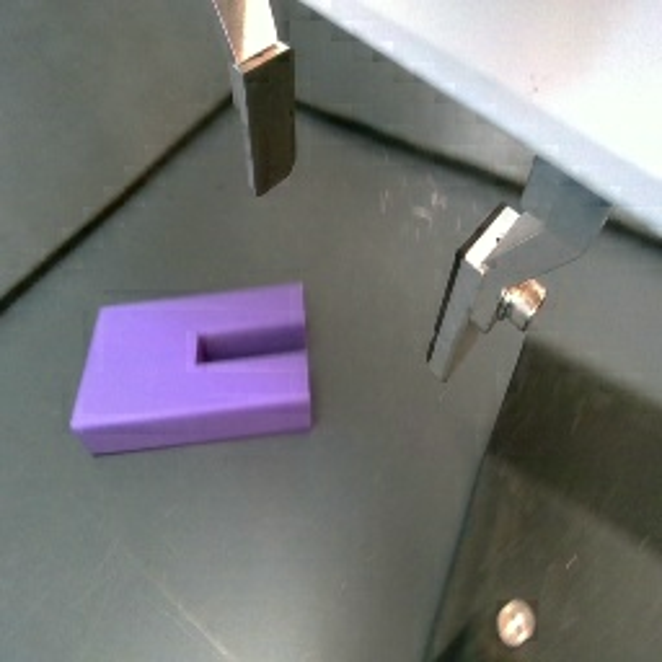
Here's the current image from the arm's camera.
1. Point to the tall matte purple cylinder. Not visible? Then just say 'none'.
none
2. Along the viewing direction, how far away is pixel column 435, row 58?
7 cm
